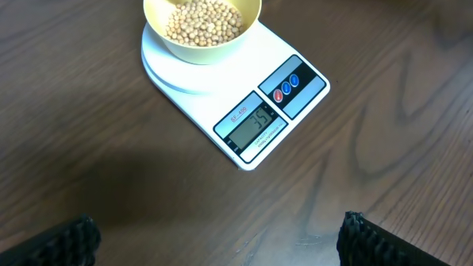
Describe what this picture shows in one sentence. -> A pale yellow bowl of small round beige seeds or beans sits on a white digital kitchen scale on a dark wooden table, with two black gripper fingers at the bottom corners.
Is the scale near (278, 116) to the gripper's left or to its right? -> right
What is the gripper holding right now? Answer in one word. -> Nothing
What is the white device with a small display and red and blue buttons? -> A digital kitchen scale
